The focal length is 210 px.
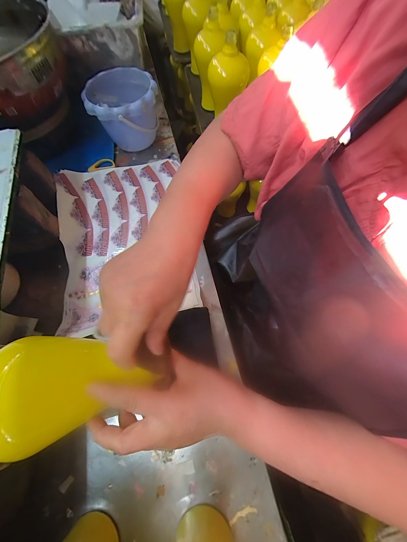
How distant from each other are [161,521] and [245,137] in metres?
0.497

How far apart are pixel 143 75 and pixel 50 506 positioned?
30.78 inches

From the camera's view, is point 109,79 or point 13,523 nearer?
point 13,523

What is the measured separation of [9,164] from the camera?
0.332 meters

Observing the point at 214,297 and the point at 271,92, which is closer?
the point at 271,92

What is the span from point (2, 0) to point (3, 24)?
48mm

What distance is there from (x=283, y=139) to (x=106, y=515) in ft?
1.665

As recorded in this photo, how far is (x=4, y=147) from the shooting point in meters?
0.344

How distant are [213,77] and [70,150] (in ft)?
1.340

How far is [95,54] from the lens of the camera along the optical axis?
555 millimetres

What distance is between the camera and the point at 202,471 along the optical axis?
28.4 cm

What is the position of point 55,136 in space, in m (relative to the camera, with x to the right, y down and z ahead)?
(-0.349, -0.319, 0.488)

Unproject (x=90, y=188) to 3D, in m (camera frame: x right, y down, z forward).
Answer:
(-0.260, -0.190, 0.475)

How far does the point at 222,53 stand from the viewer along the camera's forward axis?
1.646 ft

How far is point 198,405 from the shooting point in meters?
0.207

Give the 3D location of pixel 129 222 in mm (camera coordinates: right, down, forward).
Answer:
(-159, -104, 443)

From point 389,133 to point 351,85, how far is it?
47 millimetres

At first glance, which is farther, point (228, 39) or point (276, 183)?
point (228, 39)

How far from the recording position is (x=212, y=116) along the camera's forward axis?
69.0cm

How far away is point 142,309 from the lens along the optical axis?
0.570 ft

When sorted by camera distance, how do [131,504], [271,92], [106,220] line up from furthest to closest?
1. [106,220]
2. [131,504]
3. [271,92]

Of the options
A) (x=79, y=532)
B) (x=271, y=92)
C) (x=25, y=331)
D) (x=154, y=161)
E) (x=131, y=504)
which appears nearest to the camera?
(x=271, y=92)

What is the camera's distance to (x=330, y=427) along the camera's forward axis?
0.222m
